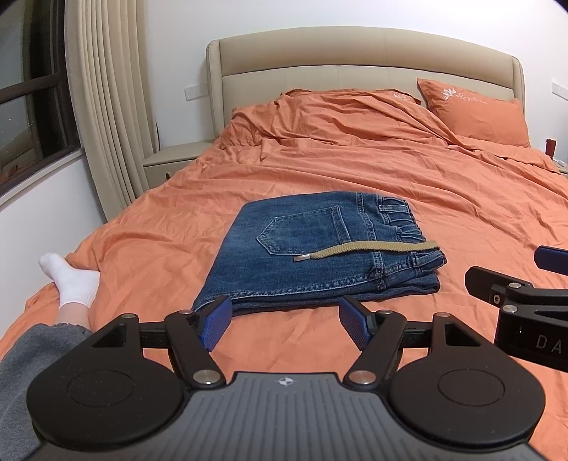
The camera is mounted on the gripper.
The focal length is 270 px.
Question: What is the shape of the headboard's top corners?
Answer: Rounded

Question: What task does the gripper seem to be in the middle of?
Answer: It seems to be folding a pair of jeans on a bed.

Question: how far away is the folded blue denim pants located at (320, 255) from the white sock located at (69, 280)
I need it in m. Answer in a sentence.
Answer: The estimated distance from the folded blue denim pants located at (320, 255) to the white sock located at (69, 280) is 0.468 m.

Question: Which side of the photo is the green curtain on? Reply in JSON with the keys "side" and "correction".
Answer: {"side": "left", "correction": "The curtain is cream, not green."}

